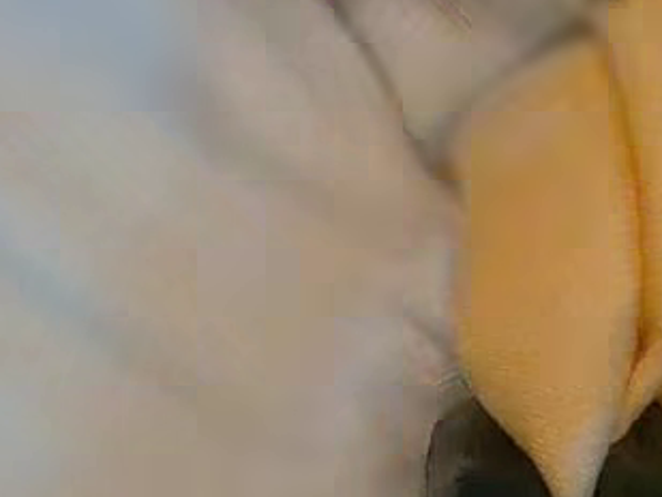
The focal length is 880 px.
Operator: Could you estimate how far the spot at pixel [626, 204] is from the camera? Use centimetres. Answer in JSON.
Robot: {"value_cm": 8.2}
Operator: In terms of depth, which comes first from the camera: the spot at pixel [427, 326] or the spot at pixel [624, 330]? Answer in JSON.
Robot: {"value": "spot at pixel [624, 330]"}
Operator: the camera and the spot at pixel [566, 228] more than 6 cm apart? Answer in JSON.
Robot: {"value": true}
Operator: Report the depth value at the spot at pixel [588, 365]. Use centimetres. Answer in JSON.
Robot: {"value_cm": 7.4}
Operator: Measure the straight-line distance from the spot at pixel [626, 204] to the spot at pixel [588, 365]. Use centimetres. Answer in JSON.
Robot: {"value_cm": 1.8}
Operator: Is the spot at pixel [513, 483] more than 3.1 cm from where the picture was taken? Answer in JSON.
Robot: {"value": true}
